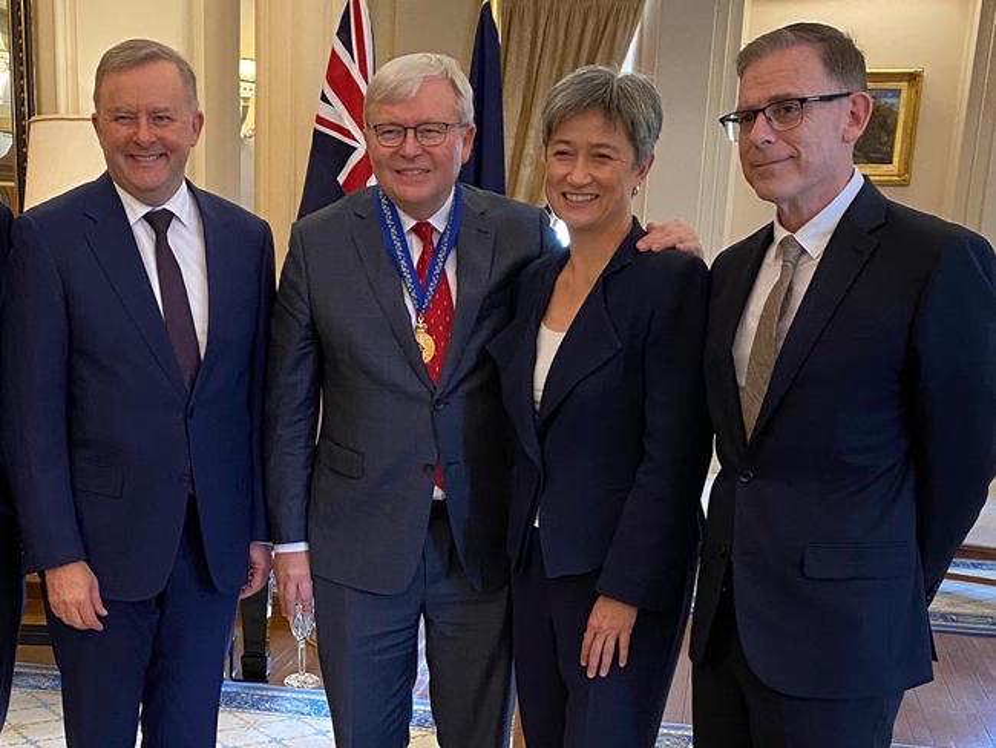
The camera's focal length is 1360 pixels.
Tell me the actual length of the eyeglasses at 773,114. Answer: 0.18 metres
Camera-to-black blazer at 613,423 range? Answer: 1.98 metres
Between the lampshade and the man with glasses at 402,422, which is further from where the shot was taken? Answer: the lampshade
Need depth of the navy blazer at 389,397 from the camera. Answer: 2.08 metres
